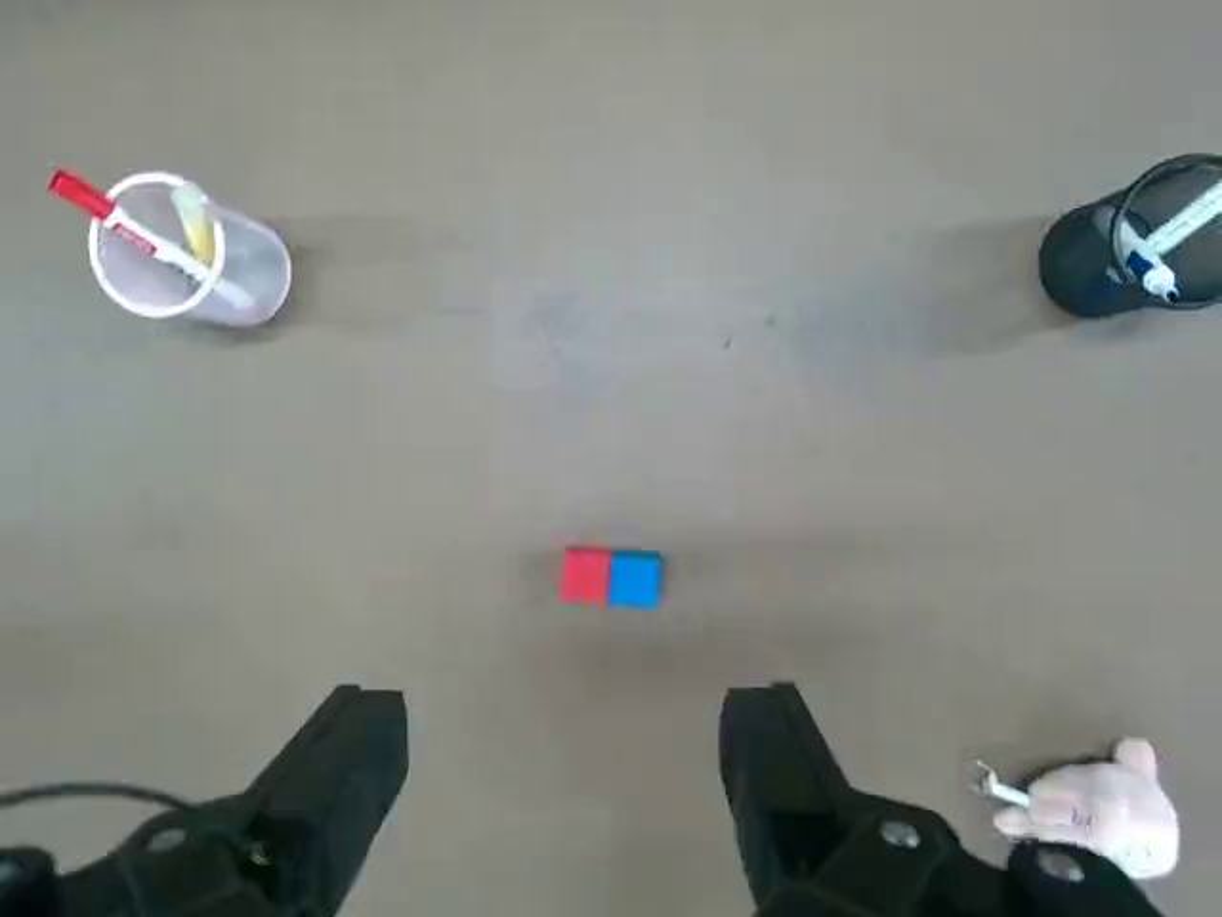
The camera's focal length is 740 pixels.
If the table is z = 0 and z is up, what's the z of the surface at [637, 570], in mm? 35
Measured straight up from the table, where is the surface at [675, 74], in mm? 0
